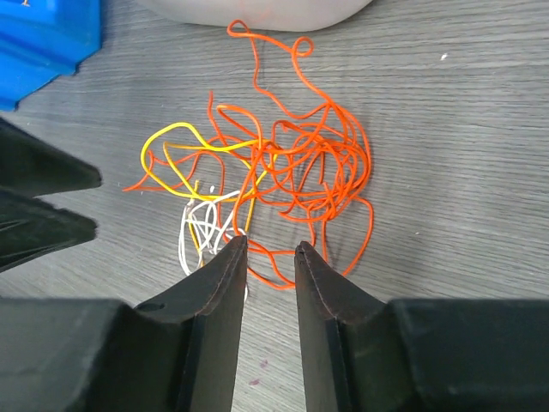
point (x=478, y=45) distance from viewpoint	17.4 cm
Distance (point (x=407, y=194), point (x=401, y=239))	2.5 cm
3D distance between point (x=478, y=45) and point (x=227, y=304)	18.2 cm
farther object (point (x=269, y=323) | point (x=407, y=194))	point (x=269, y=323)
point (x=383, y=49)/point (x=227, y=304) farther from lens	point (x=383, y=49)
viewer distance to point (x=401, y=239)	18.6 cm
camera range to point (x=214, y=292)	8.6 cm
